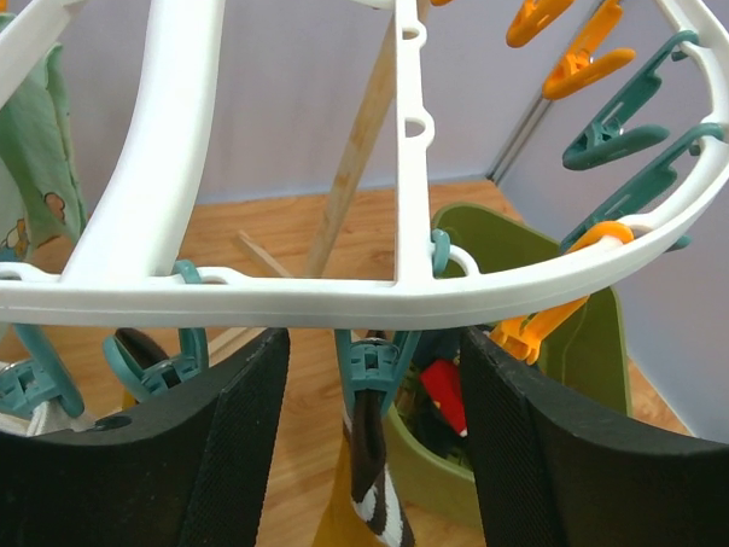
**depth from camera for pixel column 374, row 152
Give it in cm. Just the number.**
82.7

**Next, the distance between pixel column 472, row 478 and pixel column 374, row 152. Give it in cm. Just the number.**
58.1

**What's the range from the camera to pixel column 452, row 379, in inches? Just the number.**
21.7

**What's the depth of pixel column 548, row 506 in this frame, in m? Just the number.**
0.073

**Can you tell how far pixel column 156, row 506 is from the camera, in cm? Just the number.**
6.2

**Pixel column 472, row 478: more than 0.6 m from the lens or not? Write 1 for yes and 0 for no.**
0

